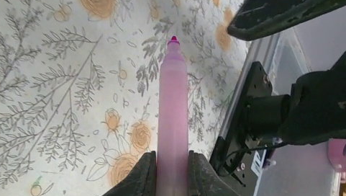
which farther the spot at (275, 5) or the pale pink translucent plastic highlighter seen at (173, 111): the pale pink translucent plastic highlighter seen at (173, 111)
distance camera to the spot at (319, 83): 198 millimeters
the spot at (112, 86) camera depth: 294 millimeters
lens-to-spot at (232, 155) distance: 423 millimeters
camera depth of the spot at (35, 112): 237 millimeters
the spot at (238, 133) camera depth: 442 millimeters
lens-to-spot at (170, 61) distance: 159 millimeters
